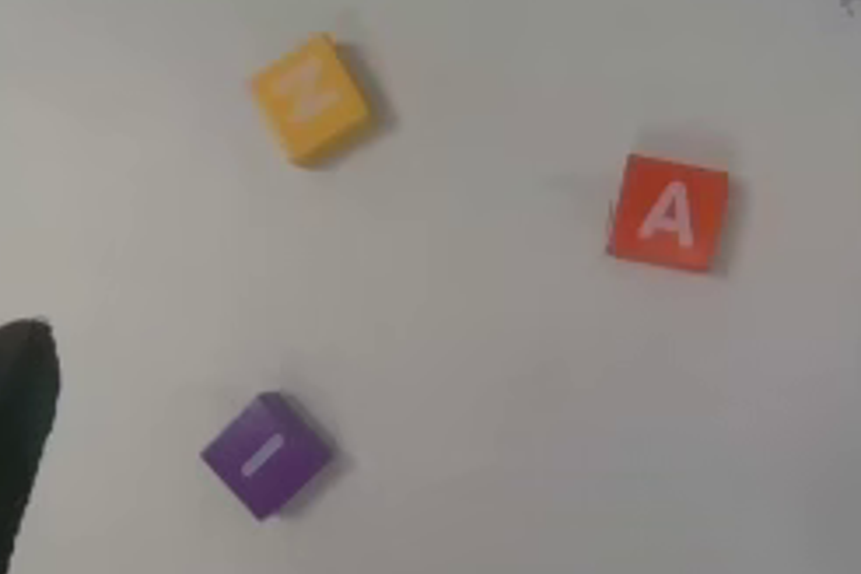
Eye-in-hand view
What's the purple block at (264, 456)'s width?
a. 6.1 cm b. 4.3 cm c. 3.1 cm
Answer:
c. 3.1 cm
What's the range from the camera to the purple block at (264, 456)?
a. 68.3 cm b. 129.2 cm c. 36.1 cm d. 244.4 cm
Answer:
c. 36.1 cm
